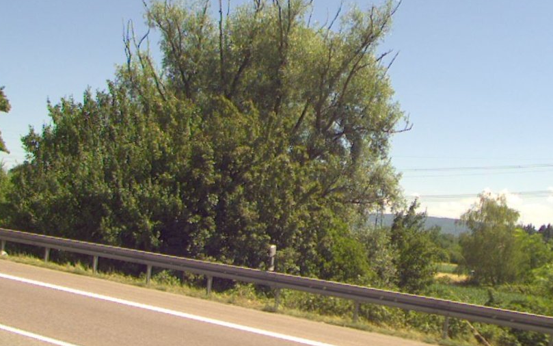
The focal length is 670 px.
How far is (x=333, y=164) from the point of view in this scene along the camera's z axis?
29559 mm

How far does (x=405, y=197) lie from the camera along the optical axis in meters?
29.0

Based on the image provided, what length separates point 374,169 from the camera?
95.7 ft

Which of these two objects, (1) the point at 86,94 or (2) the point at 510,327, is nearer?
(2) the point at 510,327

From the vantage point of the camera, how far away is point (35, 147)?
25.8 metres

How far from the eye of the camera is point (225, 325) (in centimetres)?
1176

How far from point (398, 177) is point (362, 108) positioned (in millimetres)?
3613

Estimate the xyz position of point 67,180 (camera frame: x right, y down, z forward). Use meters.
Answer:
(-7.16, 0.27, 23.49)

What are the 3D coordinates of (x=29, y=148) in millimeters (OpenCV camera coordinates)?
(-9193, -825, 25727)

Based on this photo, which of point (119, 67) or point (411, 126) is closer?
point (411, 126)

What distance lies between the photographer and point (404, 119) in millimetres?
25710

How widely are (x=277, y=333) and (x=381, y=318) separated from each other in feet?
16.9

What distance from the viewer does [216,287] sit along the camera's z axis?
18.9 metres

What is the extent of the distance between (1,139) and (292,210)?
2422 cm

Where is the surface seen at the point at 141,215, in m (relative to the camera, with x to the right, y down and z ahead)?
(-3.96, 1.20, 19.84)

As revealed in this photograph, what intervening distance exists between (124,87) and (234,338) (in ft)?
56.9

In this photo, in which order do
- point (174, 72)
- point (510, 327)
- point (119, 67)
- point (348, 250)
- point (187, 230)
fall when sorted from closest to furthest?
point (510, 327), point (187, 230), point (348, 250), point (174, 72), point (119, 67)

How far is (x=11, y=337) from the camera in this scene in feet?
25.9

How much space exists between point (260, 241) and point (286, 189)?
6.71 ft

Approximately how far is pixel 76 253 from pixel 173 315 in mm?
7589

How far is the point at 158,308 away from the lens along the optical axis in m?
12.7

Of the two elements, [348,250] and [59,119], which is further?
[59,119]

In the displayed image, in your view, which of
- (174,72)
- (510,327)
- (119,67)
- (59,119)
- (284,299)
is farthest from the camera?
(119,67)
